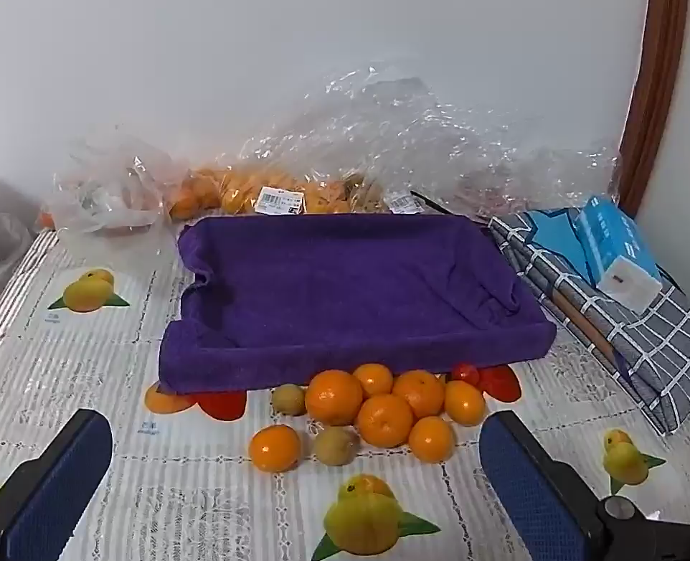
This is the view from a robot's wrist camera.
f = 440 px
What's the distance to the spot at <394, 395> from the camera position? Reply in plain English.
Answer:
12.5 in, roughly.
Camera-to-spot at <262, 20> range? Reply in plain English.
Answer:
It's about 19.8 in away.
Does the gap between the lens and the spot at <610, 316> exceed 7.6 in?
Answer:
yes
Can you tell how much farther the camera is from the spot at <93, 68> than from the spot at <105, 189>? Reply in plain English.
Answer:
About 4.0 in further away.
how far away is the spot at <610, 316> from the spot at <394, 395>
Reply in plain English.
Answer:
Roughly 10.2 in.
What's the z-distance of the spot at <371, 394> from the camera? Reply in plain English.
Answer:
I'd estimate 13.0 in.
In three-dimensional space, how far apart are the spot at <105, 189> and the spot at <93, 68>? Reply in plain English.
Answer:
Looks like 10.0 in.
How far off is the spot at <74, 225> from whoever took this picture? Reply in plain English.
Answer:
I'd say 14.6 in.
